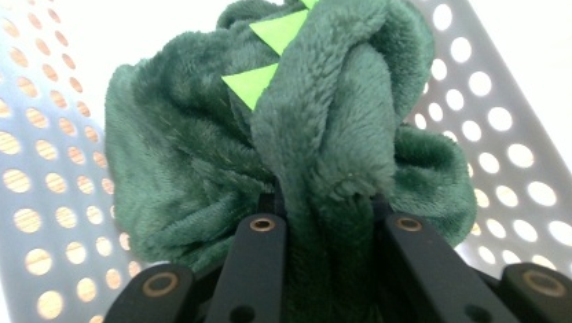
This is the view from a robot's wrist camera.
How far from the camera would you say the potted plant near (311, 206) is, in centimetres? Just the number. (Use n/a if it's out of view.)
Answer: n/a
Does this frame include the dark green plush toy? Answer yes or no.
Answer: yes
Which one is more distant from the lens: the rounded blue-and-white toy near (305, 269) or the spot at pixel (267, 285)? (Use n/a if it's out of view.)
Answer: n/a
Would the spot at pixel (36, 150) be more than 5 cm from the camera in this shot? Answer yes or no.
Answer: yes
